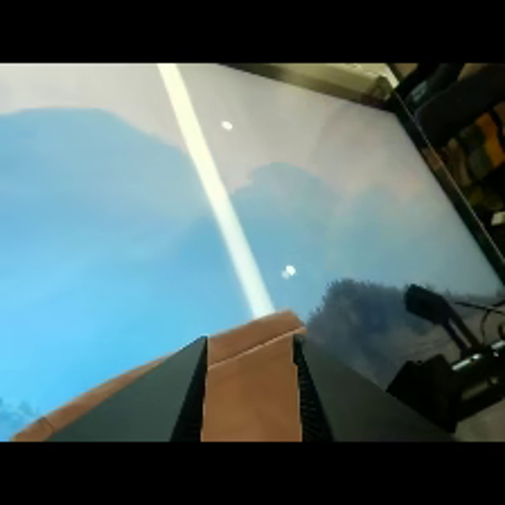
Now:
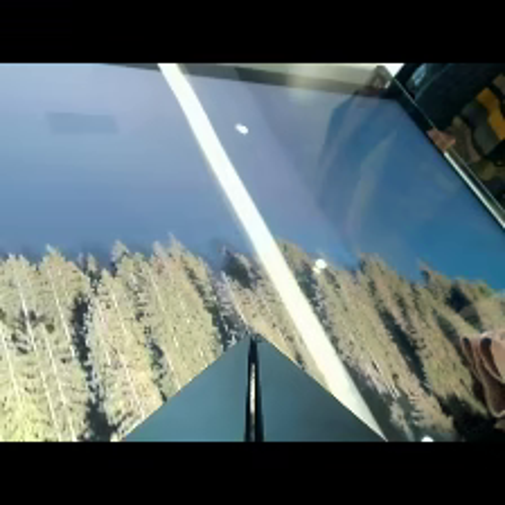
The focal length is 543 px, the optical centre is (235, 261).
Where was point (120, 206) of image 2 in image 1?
[94, 184]
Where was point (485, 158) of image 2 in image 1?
[476, 183]
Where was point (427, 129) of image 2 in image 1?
[422, 146]
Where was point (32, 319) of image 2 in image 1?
out of view
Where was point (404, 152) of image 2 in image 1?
[397, 166]
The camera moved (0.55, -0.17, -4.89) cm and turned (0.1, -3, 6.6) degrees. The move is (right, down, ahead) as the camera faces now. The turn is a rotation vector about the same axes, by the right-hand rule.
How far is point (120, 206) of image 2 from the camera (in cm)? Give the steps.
In image 1: (94, 184)
Lens distortion: small
With the camera's turn undone = (94, 184) rotated by (-0.1, 3, -6.6) degrees = (116, 201)
Disparity in y = 201 − 206 = -5 px, too small to triangulate
Depth ≈ 66.7 cm
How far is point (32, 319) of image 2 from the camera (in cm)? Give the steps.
In image 1: out of view, so can't triangulate
Depth ≈ 52.6 cm
